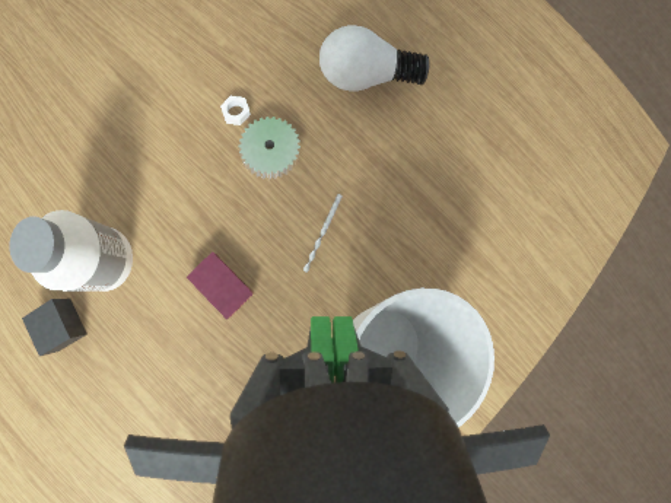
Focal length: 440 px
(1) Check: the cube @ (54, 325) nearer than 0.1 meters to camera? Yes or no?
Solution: No
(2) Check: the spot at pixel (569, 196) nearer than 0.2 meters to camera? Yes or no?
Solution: No
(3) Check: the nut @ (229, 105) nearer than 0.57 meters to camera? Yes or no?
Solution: Yes
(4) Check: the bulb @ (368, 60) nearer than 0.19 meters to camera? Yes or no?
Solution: No
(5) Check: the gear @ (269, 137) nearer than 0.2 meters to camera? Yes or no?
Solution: No
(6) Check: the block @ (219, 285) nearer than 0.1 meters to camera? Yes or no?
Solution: No
